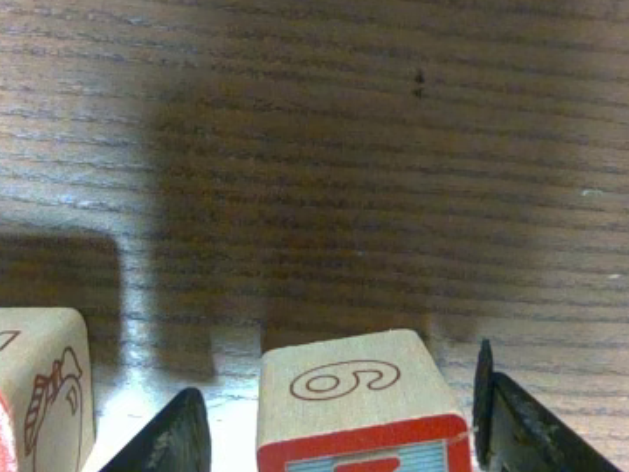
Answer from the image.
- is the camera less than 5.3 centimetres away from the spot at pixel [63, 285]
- No.
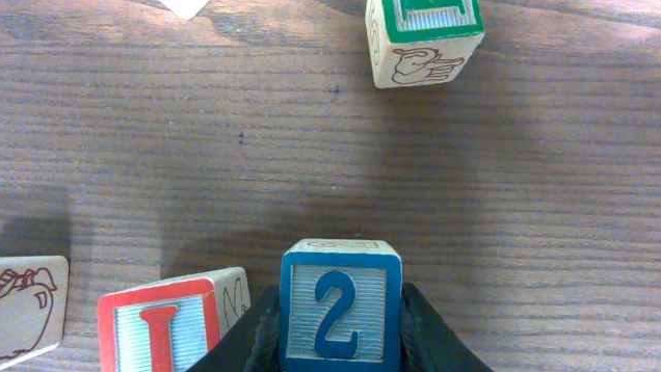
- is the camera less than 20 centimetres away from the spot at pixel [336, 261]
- Yes.
